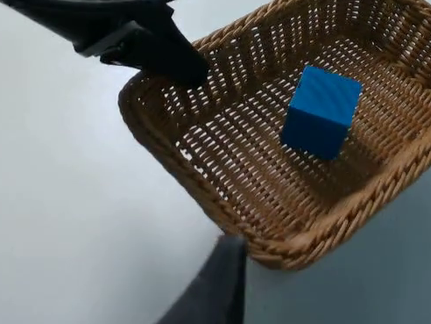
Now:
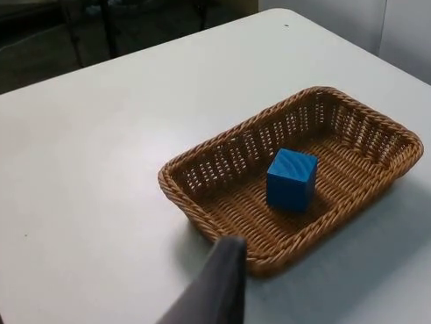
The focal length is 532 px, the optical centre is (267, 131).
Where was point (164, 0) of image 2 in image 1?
out of view
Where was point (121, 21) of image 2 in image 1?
out of view
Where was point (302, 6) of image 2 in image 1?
out of view
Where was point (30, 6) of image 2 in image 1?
out of view
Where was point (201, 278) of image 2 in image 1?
on the gripper
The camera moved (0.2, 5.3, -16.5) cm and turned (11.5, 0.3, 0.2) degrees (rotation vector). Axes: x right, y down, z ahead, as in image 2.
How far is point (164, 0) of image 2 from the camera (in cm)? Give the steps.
In image 1: out of view, so can't triangulate
Depth by eye ≈ 293.7 cm
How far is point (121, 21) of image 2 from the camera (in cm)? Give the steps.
In image 1: out of view, so can't triangulate
Depth by eye ≈ 279.5 cm
